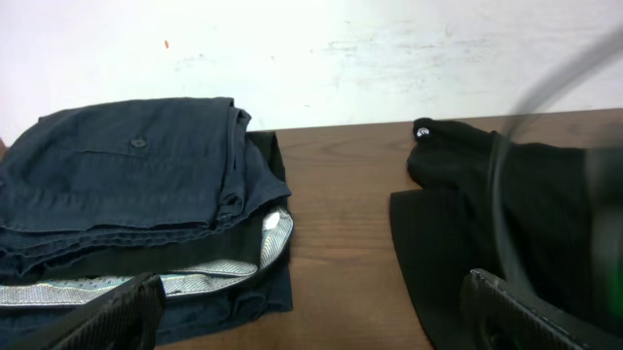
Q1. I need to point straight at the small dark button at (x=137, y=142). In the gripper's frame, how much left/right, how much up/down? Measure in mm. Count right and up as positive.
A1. (-180, -39)

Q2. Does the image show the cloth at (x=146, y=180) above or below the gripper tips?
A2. above

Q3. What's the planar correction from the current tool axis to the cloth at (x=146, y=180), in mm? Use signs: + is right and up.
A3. (-155, -60)

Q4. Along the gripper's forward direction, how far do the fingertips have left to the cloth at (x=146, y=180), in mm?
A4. 189

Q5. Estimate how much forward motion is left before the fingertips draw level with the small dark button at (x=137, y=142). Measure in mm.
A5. 233

